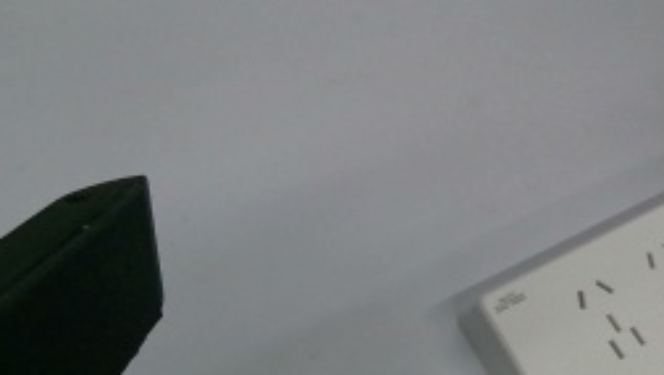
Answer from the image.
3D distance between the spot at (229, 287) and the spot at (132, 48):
133 millimeters.
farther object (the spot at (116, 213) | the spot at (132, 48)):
The spot at (132, 48).
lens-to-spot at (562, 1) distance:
364 millimeters.
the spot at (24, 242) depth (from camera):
74 millimeters.
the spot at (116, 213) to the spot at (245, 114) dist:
201 millimeters.
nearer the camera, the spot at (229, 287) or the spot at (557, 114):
The spot at (229, 287).
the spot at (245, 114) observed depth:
280 millimeters.
